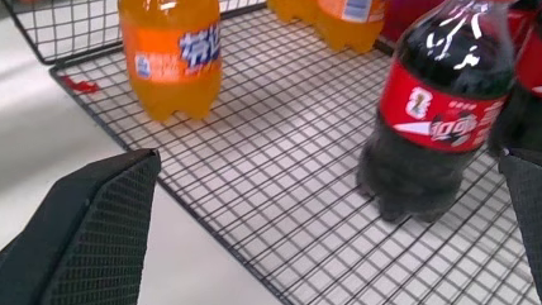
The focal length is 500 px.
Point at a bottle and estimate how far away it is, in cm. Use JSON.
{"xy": [450, 77], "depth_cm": 23.6}
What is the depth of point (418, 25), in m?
0.249
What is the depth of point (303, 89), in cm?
39.3
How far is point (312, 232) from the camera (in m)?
0.285
